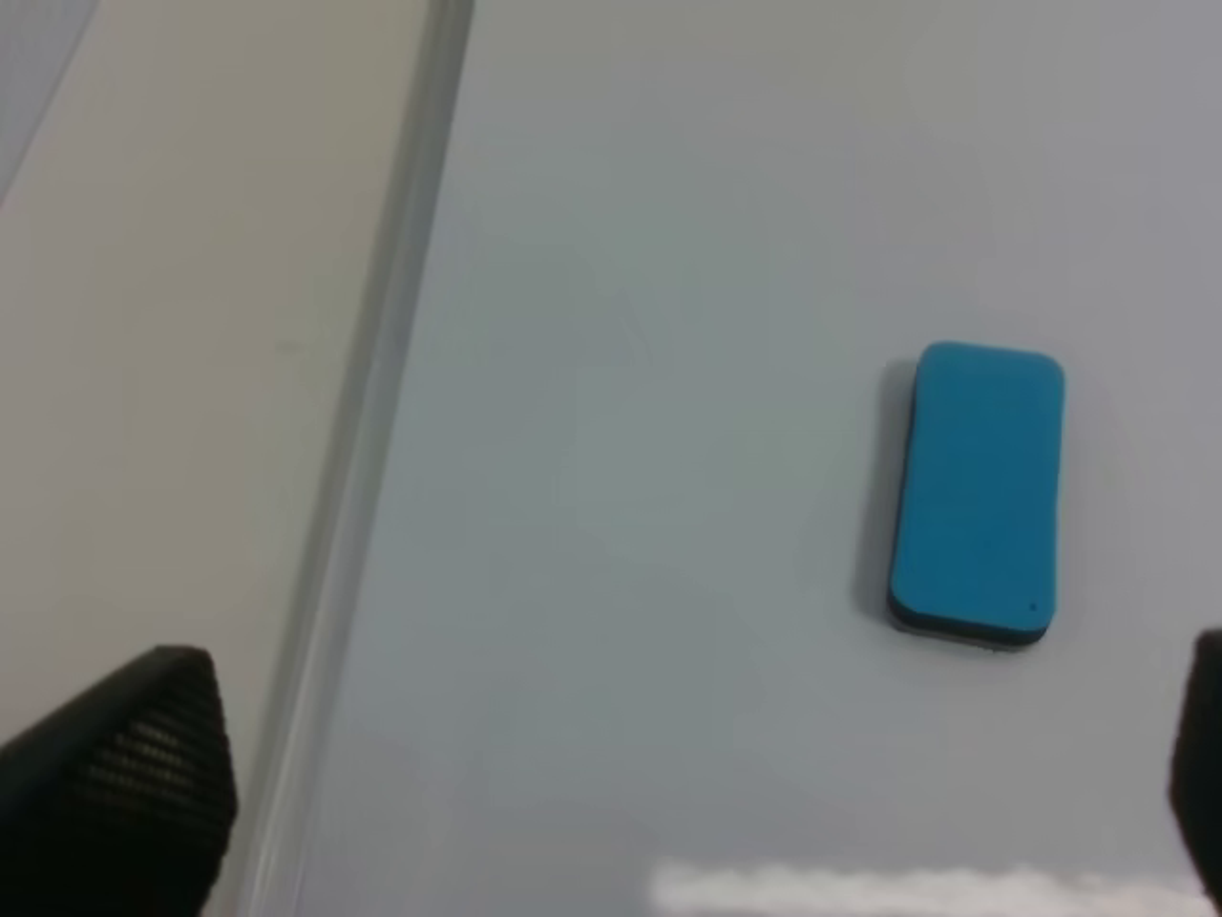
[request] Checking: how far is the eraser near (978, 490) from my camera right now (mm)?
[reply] Approximately 396 millimeters.
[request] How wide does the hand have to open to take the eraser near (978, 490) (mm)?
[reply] It measures about 51 millimeters.
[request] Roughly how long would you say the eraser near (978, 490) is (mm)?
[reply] Around 107 millimeters, longest side.
